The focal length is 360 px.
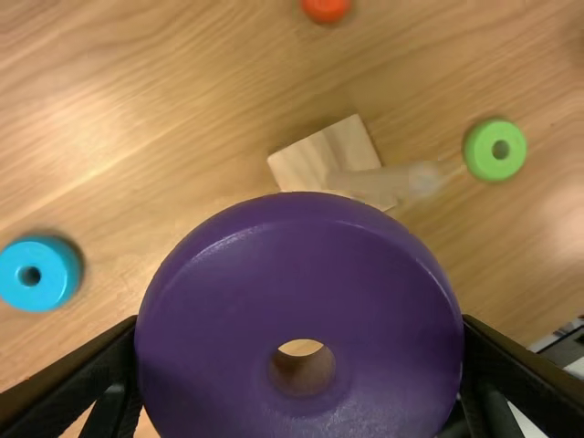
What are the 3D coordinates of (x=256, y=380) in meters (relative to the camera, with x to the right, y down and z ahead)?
(-0.008, 0.035, 0.077)

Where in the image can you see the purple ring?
(302, 283)

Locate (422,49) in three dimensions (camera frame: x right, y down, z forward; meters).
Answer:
(0.113, -0.148, 0.312)

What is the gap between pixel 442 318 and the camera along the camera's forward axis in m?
0.075

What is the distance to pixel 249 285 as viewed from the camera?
0.071 metres

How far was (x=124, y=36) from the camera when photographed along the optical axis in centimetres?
28.8

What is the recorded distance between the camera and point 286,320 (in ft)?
0.241

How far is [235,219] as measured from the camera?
2.85 inches

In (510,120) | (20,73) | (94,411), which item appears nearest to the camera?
(94,411)

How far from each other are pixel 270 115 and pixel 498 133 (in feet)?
0.645

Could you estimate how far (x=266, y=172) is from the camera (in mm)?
309

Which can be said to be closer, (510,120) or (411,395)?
(411,395)

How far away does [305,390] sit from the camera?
3.29 inches

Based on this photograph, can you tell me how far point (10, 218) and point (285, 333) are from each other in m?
0.321

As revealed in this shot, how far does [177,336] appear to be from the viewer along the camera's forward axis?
7.3 cm

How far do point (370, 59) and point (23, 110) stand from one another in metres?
0.291

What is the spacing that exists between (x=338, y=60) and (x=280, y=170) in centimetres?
10.9

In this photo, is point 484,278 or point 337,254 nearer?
point 337,254
